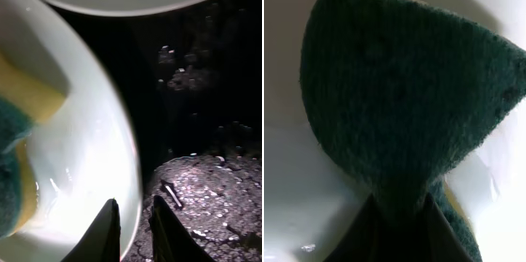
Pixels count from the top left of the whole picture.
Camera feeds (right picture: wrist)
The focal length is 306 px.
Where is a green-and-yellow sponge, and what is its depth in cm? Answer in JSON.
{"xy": [408, 92], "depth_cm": 7.3}
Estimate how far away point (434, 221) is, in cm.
7.2
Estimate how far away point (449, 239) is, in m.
0.065
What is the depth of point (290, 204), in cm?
10.4
